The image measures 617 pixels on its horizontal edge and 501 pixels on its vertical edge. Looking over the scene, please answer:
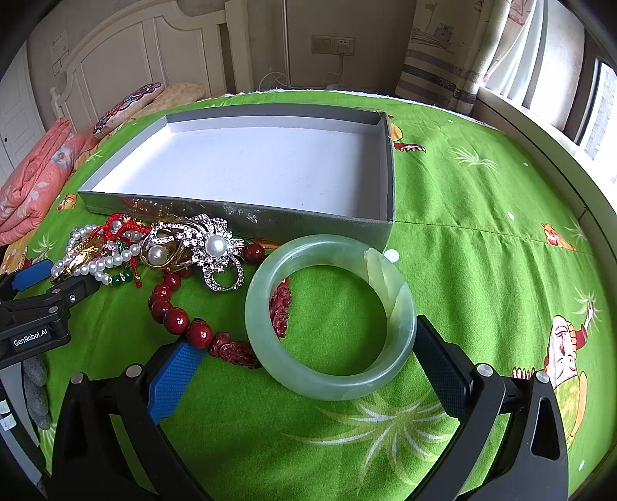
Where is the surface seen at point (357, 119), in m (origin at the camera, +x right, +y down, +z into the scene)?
(0.051, -0.145, 0.221)

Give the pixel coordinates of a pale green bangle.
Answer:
[331, 320]

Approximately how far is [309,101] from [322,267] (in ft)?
0.968

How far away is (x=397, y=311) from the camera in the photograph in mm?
101

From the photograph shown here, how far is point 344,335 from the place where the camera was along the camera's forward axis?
4.38 inches

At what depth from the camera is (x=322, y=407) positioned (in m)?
0.090

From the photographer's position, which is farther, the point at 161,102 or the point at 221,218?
the point at 161,102

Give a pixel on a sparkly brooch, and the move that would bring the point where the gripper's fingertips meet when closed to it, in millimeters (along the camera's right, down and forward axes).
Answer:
(208, 246), offset (-52, -41, -17)

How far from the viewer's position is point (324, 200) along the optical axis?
165 mm

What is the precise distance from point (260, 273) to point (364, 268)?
5.1 cm

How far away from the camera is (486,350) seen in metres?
0.098

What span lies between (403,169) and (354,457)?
0.705ft

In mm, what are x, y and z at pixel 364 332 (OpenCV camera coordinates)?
(27, 39, 112)

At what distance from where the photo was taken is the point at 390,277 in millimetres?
108

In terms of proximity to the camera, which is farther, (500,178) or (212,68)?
(212,68)

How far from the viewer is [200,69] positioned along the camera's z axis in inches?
28.85

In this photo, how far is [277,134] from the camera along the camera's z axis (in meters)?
0.230

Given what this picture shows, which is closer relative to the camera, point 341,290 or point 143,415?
point 143,415

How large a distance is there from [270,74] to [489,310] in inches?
43.22

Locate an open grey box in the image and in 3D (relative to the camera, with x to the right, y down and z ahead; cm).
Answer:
(247, 217), at (-3.5, -2.1, 12.8)
